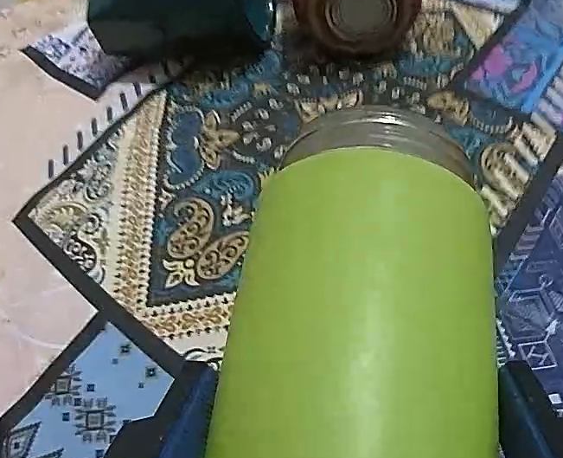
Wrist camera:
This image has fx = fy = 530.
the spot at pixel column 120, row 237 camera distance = 207 millimeters
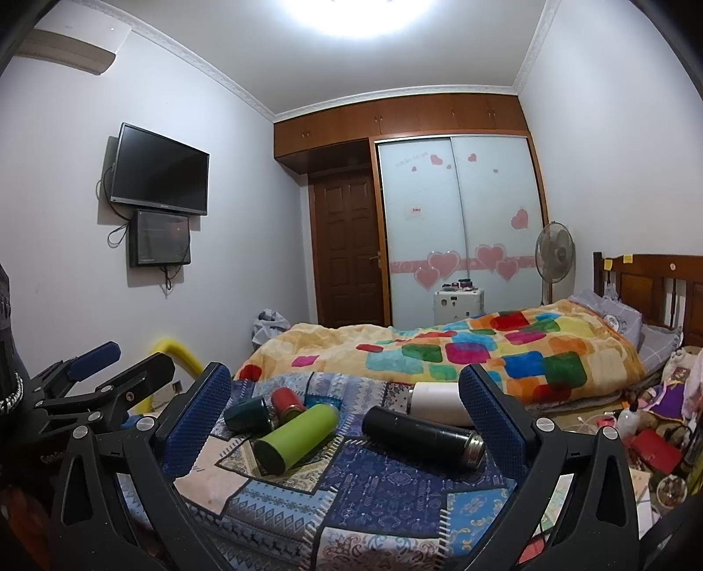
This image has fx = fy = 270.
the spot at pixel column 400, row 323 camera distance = 2359 millimeters
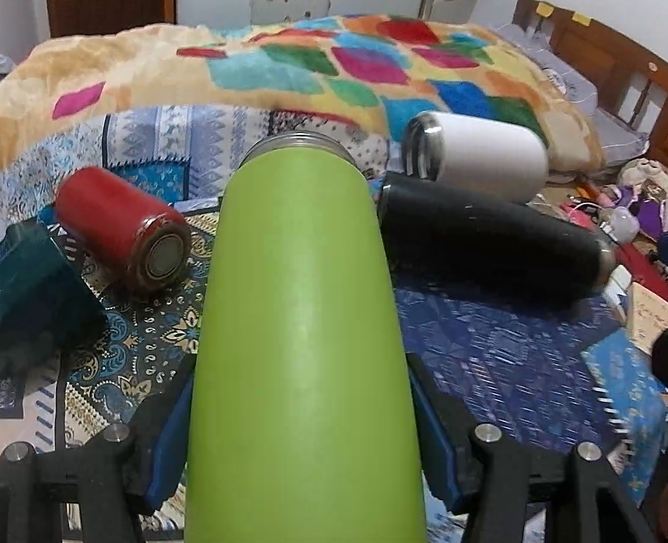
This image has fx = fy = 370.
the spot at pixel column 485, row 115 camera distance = 691 millimeters
